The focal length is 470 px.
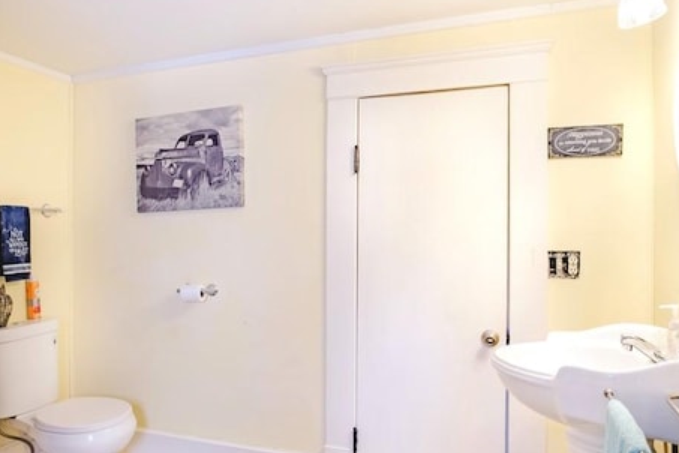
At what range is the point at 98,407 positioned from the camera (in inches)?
84.5

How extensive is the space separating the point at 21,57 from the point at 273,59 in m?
1.33

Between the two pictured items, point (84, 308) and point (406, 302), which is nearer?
point (406, 302)

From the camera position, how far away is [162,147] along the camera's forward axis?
2.49 metres

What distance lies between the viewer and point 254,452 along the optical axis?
227 centimetres

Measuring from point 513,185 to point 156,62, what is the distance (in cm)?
191

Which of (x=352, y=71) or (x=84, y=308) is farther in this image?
(x=84, y=308)

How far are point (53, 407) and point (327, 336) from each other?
137 centimetres

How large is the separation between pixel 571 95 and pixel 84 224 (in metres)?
2.54

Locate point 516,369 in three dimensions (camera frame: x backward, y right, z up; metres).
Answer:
(-1.39, 0.51, -0.42)

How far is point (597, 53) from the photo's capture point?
6.47 feet

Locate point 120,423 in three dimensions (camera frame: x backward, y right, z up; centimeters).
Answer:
(-203, -100, -90)

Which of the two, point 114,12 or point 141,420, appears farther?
point 141,420

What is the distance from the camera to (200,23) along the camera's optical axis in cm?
210

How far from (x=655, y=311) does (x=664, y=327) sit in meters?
0.15

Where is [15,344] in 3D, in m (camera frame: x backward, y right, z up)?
(-2.10, -1.54, -0.56)

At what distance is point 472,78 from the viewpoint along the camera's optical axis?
2050 mm

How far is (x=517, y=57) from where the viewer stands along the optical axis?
2013 millimetres

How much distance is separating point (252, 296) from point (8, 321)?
123cm

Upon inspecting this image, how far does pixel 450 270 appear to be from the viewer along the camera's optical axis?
2053mm

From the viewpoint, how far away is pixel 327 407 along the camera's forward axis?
2167mm
